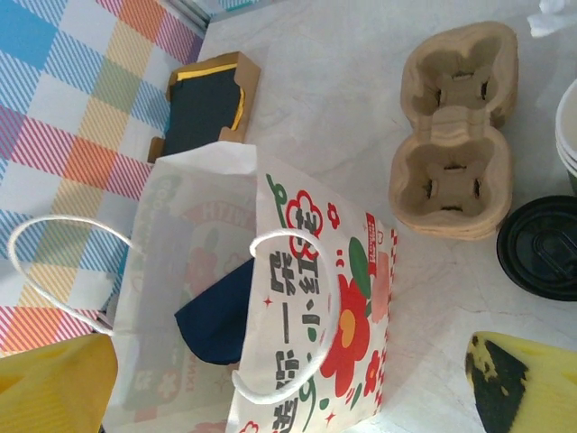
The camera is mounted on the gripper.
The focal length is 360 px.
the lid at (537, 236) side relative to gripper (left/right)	Right.
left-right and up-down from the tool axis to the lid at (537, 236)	Right by 22.8 centimetres, down by 8.4 centimetres.
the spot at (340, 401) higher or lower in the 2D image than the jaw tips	Lower.
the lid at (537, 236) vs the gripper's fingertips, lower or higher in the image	Higher.
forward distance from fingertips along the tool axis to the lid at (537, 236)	21.2 centimetres.
